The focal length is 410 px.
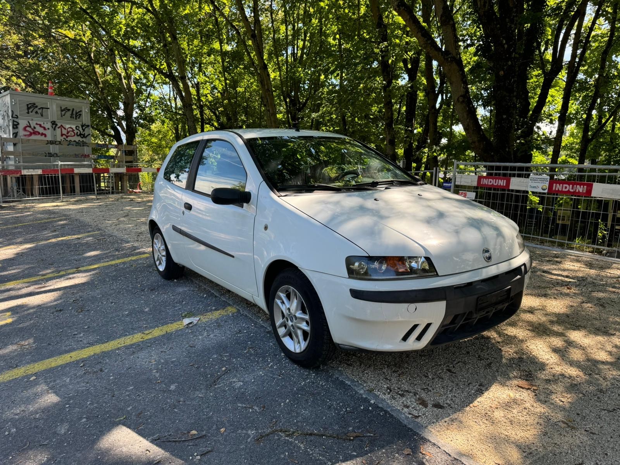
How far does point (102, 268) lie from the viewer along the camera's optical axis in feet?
19.3

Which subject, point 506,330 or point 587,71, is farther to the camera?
point 587,71

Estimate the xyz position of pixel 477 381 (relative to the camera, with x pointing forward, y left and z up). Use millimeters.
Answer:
(2941, -1188, -1059)

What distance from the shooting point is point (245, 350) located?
343 cm

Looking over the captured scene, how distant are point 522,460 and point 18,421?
298 cm

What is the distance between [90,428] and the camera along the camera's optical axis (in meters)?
2.51

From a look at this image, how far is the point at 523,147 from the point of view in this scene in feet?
33.9

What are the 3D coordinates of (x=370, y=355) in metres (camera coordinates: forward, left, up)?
(3.32, -0.48, -0.98)

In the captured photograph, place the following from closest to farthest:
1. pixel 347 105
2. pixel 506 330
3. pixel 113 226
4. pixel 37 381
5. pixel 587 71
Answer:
pixel 37 381, pixel 506 330, pixel 113 226, pixel 347 105, pixel 587 71

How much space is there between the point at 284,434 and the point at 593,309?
362 centimetres

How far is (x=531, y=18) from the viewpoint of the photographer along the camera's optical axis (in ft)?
24.3

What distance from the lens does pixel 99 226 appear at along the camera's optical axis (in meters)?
9.11

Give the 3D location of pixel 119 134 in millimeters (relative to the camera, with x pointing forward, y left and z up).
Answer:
(25109, 11503, 5945)

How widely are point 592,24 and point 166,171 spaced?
1231cm

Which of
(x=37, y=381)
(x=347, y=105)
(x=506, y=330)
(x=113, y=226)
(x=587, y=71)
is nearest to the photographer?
(x=37, y=381)

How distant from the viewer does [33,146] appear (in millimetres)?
14922

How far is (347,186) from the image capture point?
3.63 m

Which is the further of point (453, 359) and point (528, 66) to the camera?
point (528, 66)

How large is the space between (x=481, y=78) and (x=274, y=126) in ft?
20.1

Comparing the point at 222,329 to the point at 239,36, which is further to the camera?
the point at 239,36

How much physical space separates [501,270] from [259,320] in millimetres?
2212

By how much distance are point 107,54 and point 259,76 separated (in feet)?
34.1

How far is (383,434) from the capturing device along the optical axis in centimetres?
242
